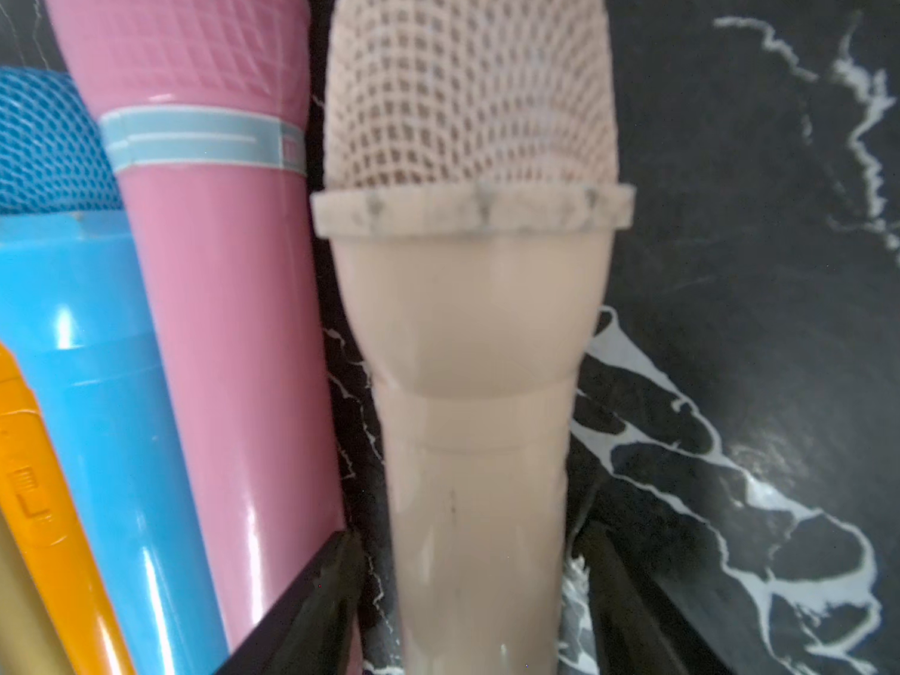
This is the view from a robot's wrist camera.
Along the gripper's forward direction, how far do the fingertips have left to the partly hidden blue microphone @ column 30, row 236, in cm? Something like 1.6 cm.
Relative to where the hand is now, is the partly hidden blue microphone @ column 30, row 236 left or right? Left!
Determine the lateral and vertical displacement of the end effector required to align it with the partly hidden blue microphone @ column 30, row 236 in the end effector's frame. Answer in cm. You'd move 9.3 cm to the left and 6.7 cm up.
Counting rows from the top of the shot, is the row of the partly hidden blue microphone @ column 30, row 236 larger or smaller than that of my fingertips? The row number is smaller for the partly hidden blue microphone @ column 30, row 236.
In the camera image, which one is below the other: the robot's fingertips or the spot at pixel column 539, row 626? In the camera image, the spot at pixel column 539, row 626 is below the robot's fingertips.
